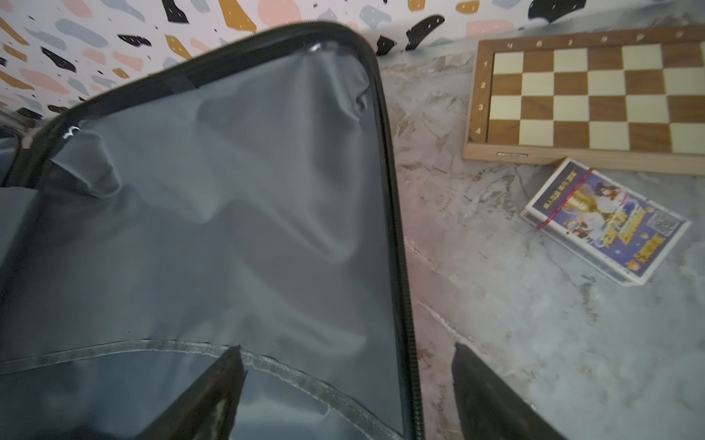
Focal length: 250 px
[INFO] point (537,361) distance to camera: 20 centimeters.
[INFO] estimated depth of point (529,360): 20 centimeters.
[INFO] point (471,394)/point (512,140) farther from lens: Point (512,140).
[INFO] depth to point (410,271): 24 centimeters.
[INFO] point (294,341) depth (from camera): 25 centimeters.
[INFO] point (484,426) camera distance: 8 centimeters.
[INFO] est. distance point (529,360) to point (484,426): 16 centimeters.
